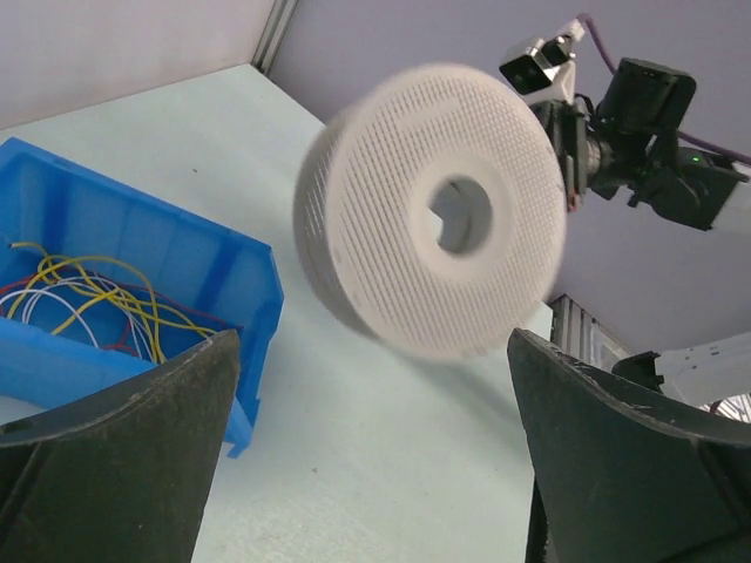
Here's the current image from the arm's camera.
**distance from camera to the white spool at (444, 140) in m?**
About 0.295 metres

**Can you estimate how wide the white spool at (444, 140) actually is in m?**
About 0.193 metres

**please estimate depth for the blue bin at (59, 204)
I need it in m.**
About 0.364 metres

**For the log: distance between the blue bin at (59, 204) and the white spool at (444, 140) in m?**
About 0.308 metres

